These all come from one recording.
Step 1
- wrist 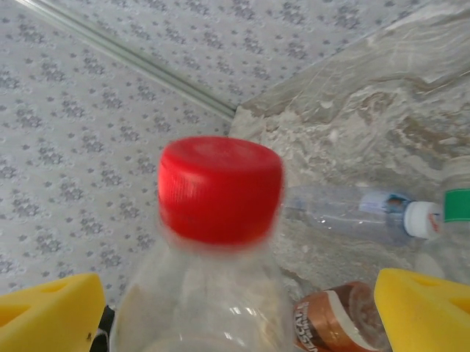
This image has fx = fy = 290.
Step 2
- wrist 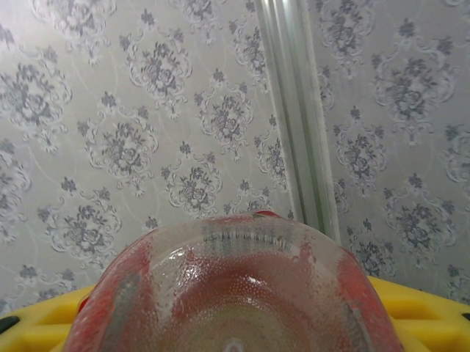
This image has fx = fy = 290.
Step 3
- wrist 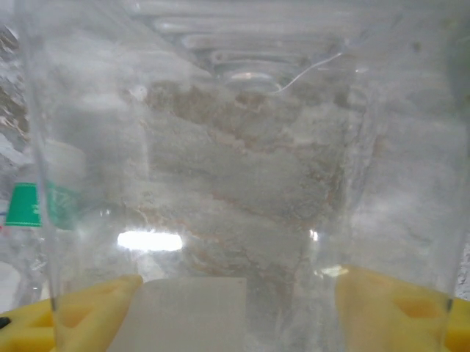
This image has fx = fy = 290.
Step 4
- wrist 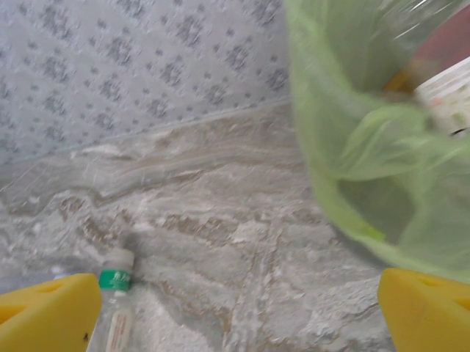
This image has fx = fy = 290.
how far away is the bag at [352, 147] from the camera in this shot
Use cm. 14.2 cm
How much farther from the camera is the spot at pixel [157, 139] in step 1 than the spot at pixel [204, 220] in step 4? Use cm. 28.3 cm
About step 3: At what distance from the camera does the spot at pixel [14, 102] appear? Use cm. 24.0 cm
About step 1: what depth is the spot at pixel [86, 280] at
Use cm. 8.5 cm
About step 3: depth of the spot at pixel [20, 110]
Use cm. 23.7 cm
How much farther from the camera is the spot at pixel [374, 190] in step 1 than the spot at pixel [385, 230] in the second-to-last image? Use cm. 12.5 cm
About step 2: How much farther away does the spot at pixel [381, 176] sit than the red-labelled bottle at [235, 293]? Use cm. 21.9 cm
